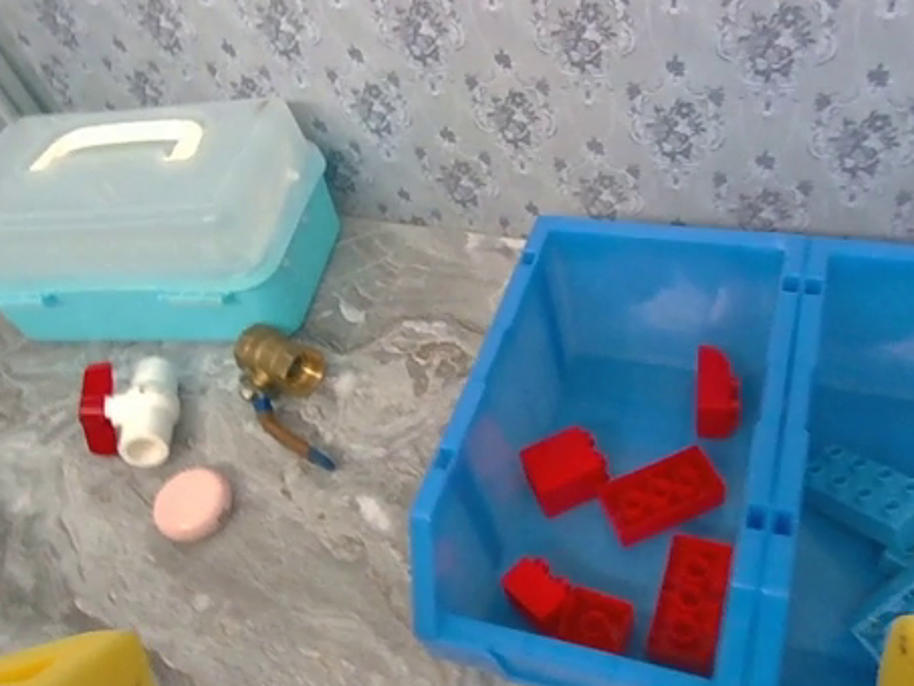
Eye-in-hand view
Which way do you tap the blue brick at x=860, y=493, left or right in this view, to close the gap between it and the red lego at x=672, y=491? Answer: left
A sideways reach starts at the blue brick at x=860, y=493 and ends at the red lego at x=672, y=491. Which image direction is that, right or left? Answer: left
